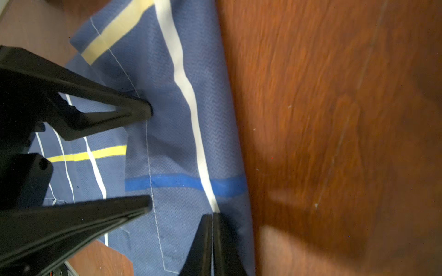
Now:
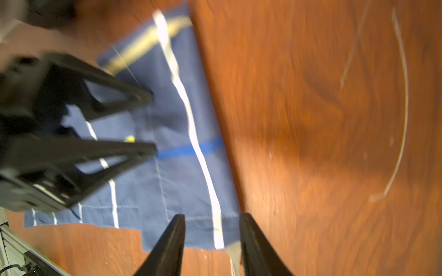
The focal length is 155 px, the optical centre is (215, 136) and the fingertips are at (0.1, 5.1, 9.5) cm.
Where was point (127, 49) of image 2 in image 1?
[110, 24]
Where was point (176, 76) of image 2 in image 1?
[180, 69]
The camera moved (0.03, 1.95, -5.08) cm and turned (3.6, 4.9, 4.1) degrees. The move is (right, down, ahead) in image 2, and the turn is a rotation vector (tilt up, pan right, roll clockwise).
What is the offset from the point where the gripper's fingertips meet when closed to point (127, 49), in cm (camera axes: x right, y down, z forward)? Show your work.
Same point in image 1: (110, 24)
Lens distortion: small
Without the rotation = (110, 24) rotated by (-3.6, -4.9, -4.1) degrees = (87, 40)
Parallax in x = 87 − 127 = -40 px
Pixels from centre = 87 − 215 = -128 px
Depth = (focal length × move right − pixels from centre × move ahead) ÷ parallax = (155 × 0.03 − (-128) × (-5.08)) ÷ (-40) = (4.65 − 650.24) ÷ (-40) = -645.59 ÷ (-40) = 16.1 cm
Right of the camera ≈ -9.1 cm
Down from the camera ≈ -8.4 cm
From the fingertips = (right, down, depth) − fingertips = (-9.1, -8.4, 16.1) − (0.1, 5.1, 9.5) = (-9.2, -13.5, 6.6) cm
Would the fingertips close on that exact spot? no
